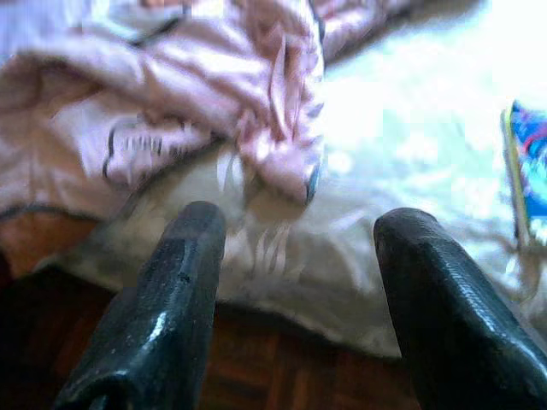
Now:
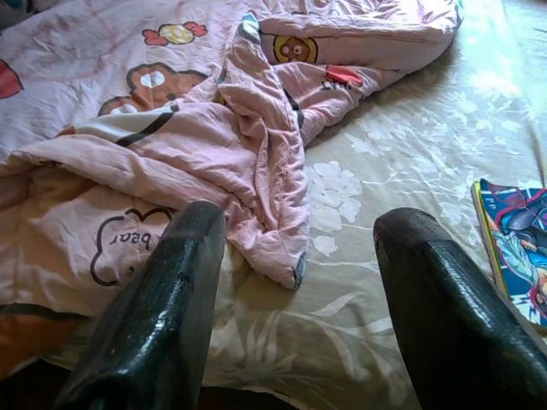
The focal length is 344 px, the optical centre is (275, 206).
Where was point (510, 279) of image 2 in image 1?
[532, 204]
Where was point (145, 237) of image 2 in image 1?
[157, 142]
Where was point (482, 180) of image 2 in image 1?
[515, 104]
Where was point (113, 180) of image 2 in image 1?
[123, 85]
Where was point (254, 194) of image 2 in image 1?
[268, 104]
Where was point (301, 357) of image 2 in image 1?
[309, 269]
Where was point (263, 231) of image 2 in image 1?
[277, 144]
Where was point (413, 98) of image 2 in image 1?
[447, 14]
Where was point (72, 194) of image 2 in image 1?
[82, 95]
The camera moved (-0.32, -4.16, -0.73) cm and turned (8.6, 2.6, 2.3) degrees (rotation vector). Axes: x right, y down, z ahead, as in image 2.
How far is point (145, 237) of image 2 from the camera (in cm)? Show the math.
In image 1: (157, 142)
Lens distortion: small
Corrected for the turn = (157, 142) rotated by (-8.6, -2.6, -2.3) degrees = (140, 199)
Shift in y = 199 - 237 = -38 px
Pixels from centre = 199 - 206 = -7 px
Depth = (focal length * move down - pixels from centre * move ahead) / shift = (344 * (-4.16) - (-7) * (-0.73)) / (-38) = (-1431.04 - 5.11) / (-38) = -1436.15 / (-38) = 37.8 cm
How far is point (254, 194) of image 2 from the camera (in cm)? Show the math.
In image 1: (268, 104)
Lens distortion: small
Corrected for the turn = (268, 104) rotated by (-8.6, -2.6, -2.3) degrees = (250, 159)
Shift in y = 159 - 194 = -35 px
Pixels from centre = 159 - 206 = -47 px
Depth = (focal length * move down - pixels from centre * move ahead) / shift = (344 * (-4.16) - (-47) * (-0.73)) / (-35) = (-1431.04 - 34.31) / (-35) = -1465.35 / (-35) = 41.9 cm
